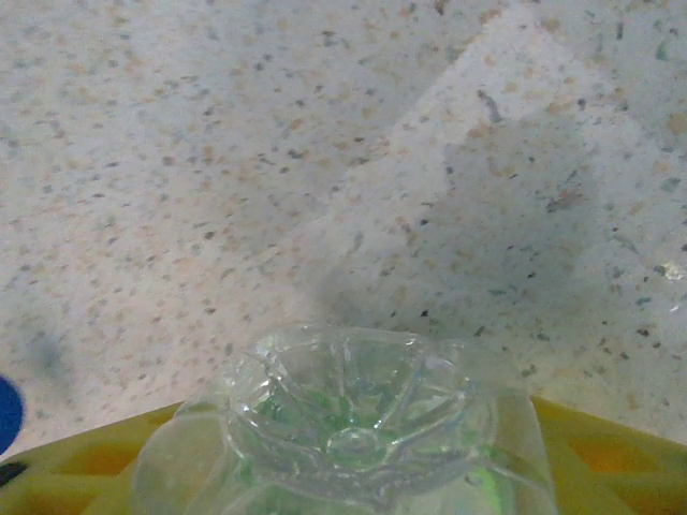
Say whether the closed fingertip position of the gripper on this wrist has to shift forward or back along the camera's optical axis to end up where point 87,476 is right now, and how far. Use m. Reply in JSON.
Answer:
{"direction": "back", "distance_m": 0.034}

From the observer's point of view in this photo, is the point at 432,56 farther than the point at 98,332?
No

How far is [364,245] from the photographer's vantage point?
0.104 m

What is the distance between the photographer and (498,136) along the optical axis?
3.52 inches

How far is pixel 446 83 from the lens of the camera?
91 mm

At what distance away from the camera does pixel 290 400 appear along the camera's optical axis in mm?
96

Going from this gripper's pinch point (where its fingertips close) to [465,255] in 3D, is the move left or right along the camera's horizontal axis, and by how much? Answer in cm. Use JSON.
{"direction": "right", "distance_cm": 2.6}

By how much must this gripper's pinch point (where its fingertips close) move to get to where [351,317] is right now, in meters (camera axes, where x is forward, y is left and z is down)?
(0.016, 0.000, -0.020)

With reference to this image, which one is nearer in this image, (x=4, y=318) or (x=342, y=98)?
(x=342, y=98)

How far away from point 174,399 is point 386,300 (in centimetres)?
8.1

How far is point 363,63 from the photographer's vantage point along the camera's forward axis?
0.315 feet

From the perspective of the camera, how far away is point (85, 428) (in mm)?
155

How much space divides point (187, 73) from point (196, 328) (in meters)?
0.073

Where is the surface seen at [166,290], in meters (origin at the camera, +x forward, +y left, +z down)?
(0.129, 0.055, 0.009)

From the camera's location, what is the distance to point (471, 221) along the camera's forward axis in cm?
9.4

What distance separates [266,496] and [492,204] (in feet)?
0.249

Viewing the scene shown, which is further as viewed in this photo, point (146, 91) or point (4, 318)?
point (4, 318)

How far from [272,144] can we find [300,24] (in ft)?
0.095

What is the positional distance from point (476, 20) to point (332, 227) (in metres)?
0.055

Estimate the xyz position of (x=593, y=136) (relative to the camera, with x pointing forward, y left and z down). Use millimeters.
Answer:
(83, -50, -25)

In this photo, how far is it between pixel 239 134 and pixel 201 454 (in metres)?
0.077

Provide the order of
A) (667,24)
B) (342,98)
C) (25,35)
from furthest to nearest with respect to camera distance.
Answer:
1. (25,35)
2. (342,98)
3. (667,24)

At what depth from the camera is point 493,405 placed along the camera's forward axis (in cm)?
8.7

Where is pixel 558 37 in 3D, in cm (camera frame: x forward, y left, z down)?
(8.2, -4.2, -4.5)

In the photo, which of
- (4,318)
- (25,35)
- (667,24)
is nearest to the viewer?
(667,24)

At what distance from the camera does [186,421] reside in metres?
0.077

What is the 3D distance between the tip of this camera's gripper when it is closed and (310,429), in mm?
9
